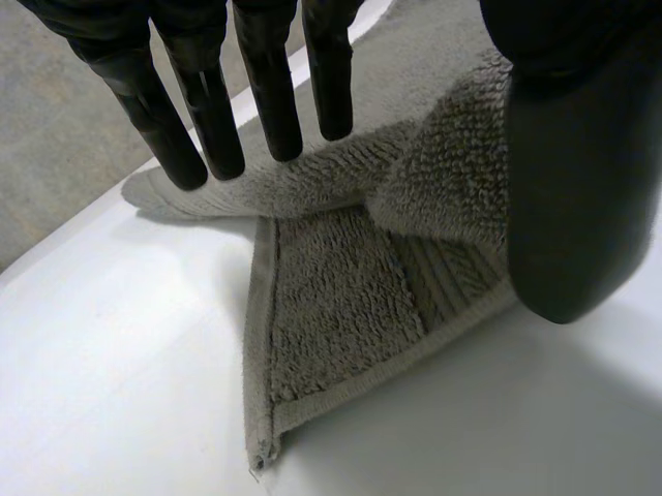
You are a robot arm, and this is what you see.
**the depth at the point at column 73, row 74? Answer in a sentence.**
The point at column 73, row 74 sits about 0.572 m away.

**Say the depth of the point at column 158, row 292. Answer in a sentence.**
I'd estimate 0.245 m.

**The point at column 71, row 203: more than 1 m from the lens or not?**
No

